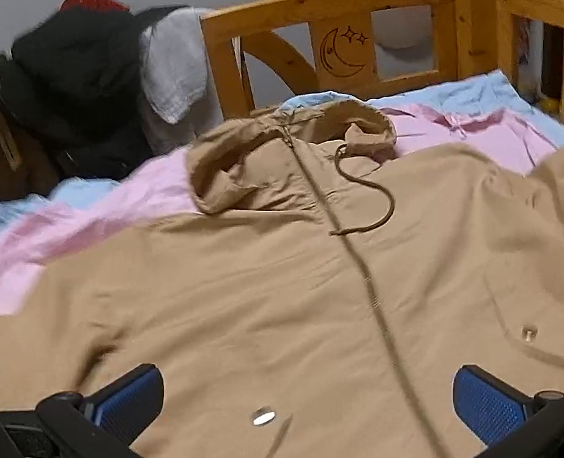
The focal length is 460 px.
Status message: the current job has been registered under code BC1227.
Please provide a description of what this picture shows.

A tan garment with a long front closure and a dark cord at the neck lies spread over pink and light blue fabric on a wooden-framed bed, with two gripper fingers with blue pads at the lower corners and dark clothing piled in the background.

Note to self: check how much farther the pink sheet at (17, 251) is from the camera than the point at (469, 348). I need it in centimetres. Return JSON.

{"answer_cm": 18.2}

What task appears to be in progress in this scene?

It appears that a garment is being handled on a bed, possibly in order to fold it.

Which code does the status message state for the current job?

The status message states the code BC1227.

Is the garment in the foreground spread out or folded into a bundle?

Spread out

